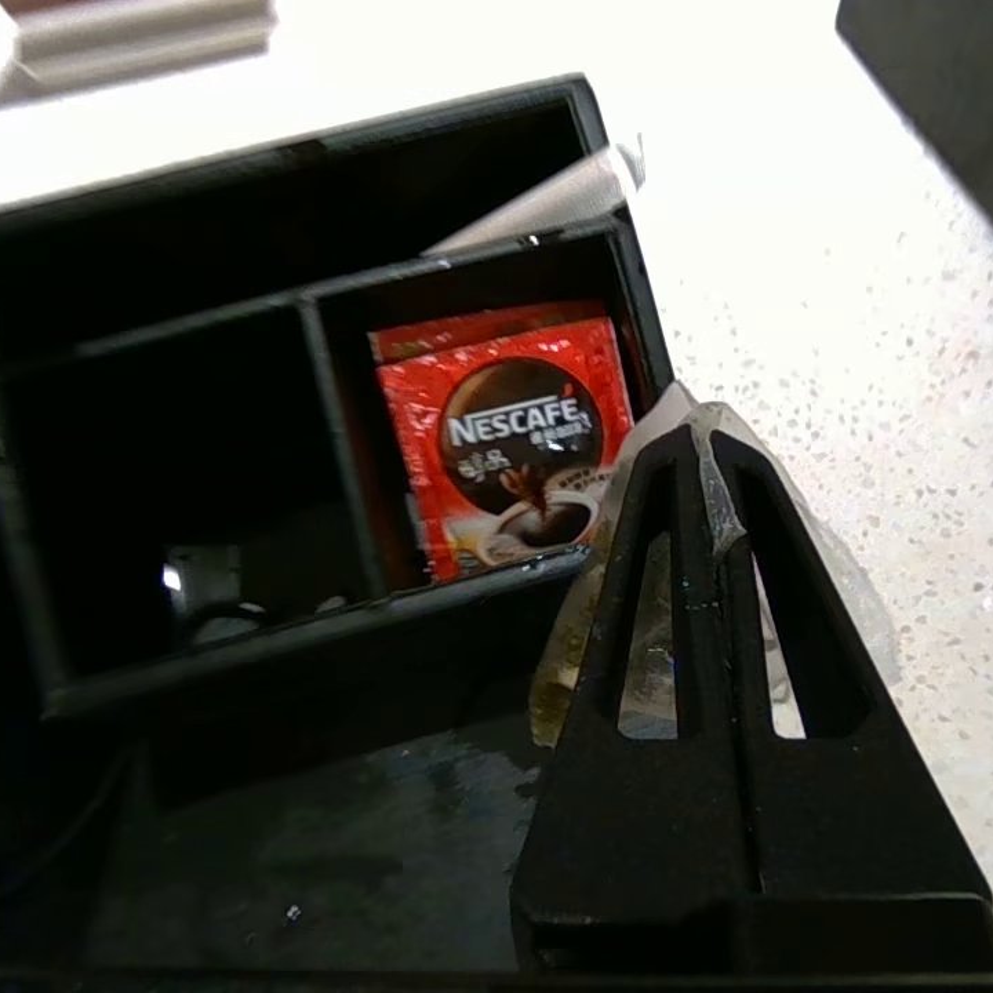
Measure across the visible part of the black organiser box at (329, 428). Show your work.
Real span: about 14.2 cm
Opposite edges: (265, 146), (386, 679)
Apparent span = sqrt((386 - 265)^2 + (679 - 146)^2) = 547 px
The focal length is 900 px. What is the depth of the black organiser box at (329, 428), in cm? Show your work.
Depth = focal length * real span / apparent span = 900 * 14.2 / 547 = 23.4 cm
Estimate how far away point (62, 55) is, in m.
0.340
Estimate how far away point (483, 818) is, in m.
0.261
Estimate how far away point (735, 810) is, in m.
0.075
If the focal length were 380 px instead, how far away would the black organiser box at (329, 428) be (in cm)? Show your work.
Depth = focal length * real span / apparent span = 380 * 14.2 / 547 = 9.9 cm
